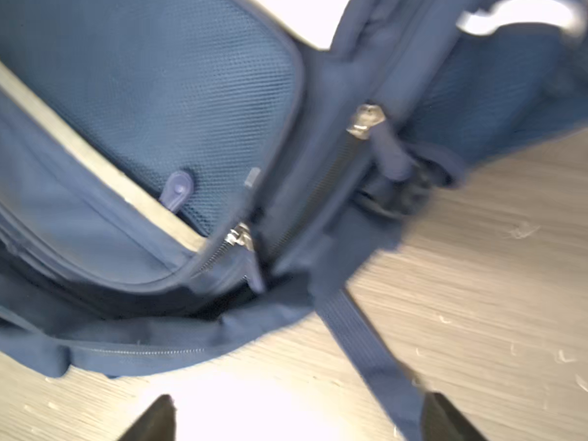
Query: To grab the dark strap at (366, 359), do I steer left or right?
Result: Going by the photo, right.
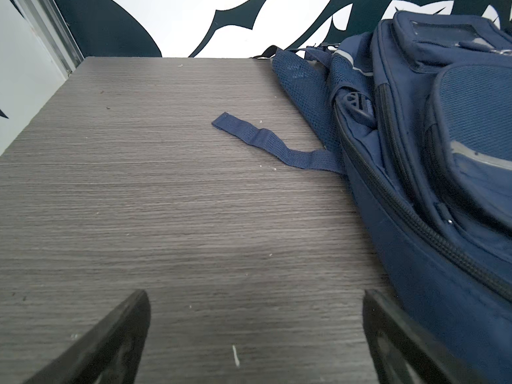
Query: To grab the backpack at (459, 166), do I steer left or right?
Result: Going by the photo, right.
